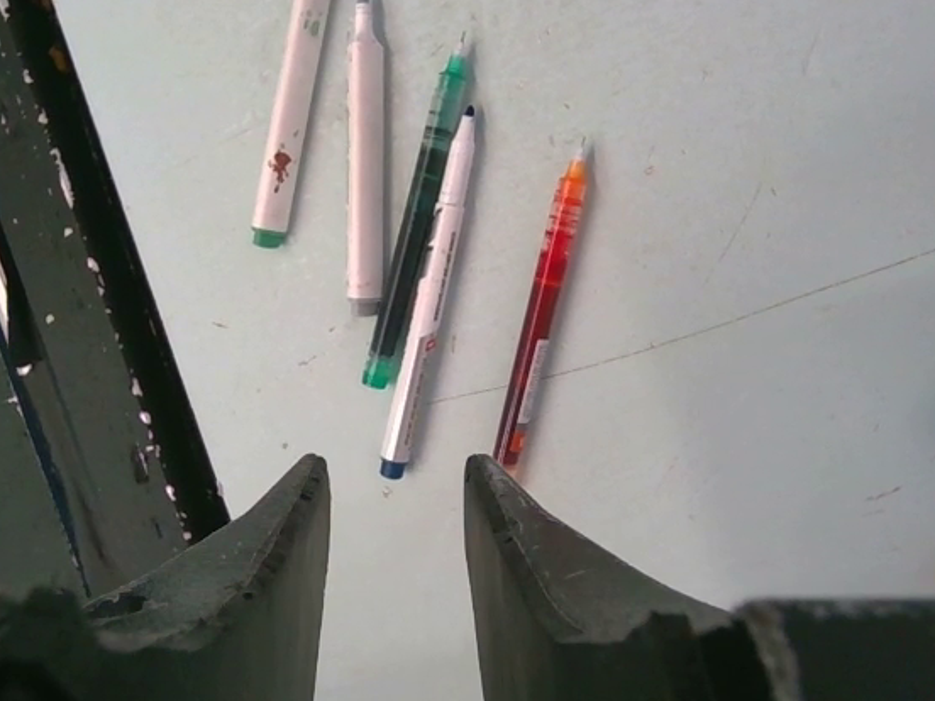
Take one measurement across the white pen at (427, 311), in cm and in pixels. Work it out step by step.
Actual size ≈ 13.2 cm
Edges: (391, 478), (473, 108)
Size in the image = √((473 - 391)² + (478 - 108)²) = 379 px
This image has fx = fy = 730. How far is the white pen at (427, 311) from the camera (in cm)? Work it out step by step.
Distance = focal length × actual size / size in the image = 730 × 13.2 / 379 = 25.4 cm
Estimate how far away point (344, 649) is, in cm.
29.7
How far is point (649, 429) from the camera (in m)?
0.245
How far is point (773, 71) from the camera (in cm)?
21.6
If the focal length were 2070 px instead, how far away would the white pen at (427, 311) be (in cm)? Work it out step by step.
Distance = focal length × actual size / size in the image = 2070 × 13.2 / 379 = 72.1 cm
